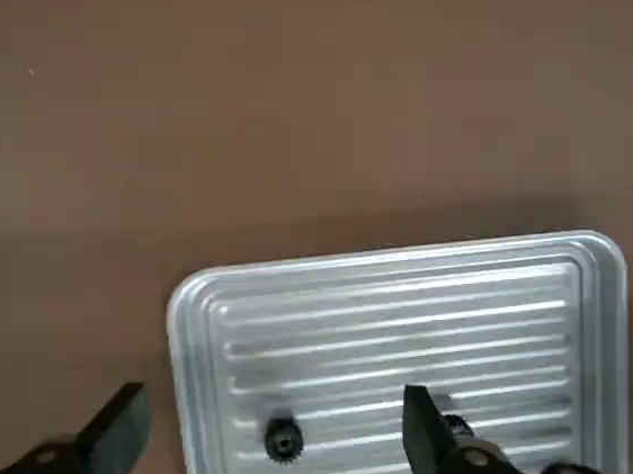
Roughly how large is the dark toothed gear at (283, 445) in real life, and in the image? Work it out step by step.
Actual size: about 2.4 cm
Opposite edges: (283, 418), (283, 463)
Size in pixels = 463 - 418 = 45 px
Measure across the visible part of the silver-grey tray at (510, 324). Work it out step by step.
Actual size: about 26.0 cm
Opposite edges: (177, 401), (627, 357)
Size in pixels = sqrt((627 - 177)^2 + (401 - 357)^2) = 452 px
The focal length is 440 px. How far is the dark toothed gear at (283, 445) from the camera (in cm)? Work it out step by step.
Distance from the camera = focal length * actual size / size in pixels = 440 * 2.4 / 45 = 23.5 cm
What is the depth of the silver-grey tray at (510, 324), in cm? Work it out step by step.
Distance from the camera = focal length * actual size / size in pixels = 440 * 26.0 / 452 = 25.3 cm
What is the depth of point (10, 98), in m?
0.222
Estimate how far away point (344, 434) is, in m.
0.255
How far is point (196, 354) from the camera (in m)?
0.238
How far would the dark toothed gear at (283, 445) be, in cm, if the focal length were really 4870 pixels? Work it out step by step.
Distance from the camera = focal length * actual size / size in pixels = 4870 * 2.4 / 45 = 259.7 cm
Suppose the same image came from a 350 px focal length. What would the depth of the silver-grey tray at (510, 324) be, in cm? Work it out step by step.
Distance from the camera = focal length * actual size / size in pixels = 350 * 26.0 / 452 = 20.1 cm
